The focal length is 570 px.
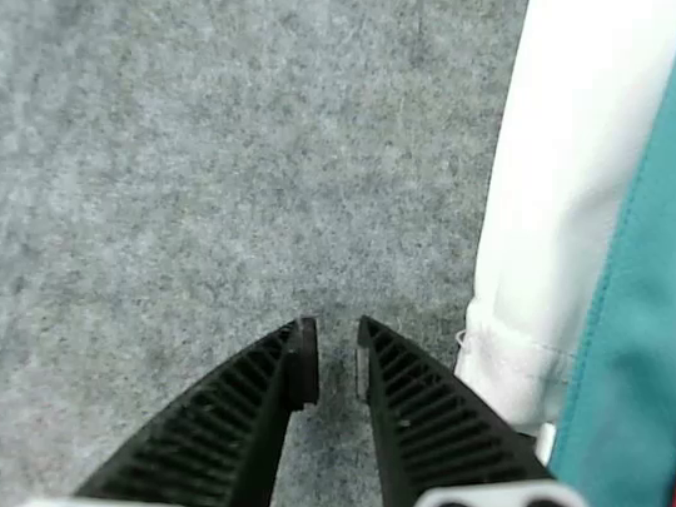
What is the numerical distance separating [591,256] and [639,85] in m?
0.043

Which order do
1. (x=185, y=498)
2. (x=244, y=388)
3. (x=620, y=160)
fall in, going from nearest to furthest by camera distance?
1. (x=185, y=498)
2. (x=244, y=388)
3. (x=620, y=160)

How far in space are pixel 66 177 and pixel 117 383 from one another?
0.198 ft

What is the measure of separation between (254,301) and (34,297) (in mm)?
62

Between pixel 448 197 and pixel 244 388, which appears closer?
pixel 244 388

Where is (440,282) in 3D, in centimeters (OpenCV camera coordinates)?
(2.9, 0.8, 16.3)

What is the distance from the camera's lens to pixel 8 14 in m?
0.165

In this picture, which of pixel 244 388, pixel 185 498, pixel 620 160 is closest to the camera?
pixel 185 498

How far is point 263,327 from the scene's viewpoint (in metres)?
0.161

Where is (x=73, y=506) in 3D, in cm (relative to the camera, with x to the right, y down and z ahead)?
(-3.5, 3.3, 7.5)

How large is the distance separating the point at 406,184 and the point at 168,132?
0.070 meters

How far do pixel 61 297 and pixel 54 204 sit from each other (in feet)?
0.087

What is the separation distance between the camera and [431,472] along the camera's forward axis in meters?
0.087

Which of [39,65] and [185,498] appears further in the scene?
[39,65]

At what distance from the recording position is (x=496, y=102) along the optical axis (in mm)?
165

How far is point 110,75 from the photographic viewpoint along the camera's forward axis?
0.538 feet

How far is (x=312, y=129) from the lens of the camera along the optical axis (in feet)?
0.538

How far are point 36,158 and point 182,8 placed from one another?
0.060 metres

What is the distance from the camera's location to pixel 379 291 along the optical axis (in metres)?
0.162

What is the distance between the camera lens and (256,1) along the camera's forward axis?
0.165 meters

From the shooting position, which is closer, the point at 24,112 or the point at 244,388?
the point at 244,388

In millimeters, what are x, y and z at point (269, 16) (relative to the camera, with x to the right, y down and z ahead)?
(-20, -69, 164)

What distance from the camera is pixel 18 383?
0.160m
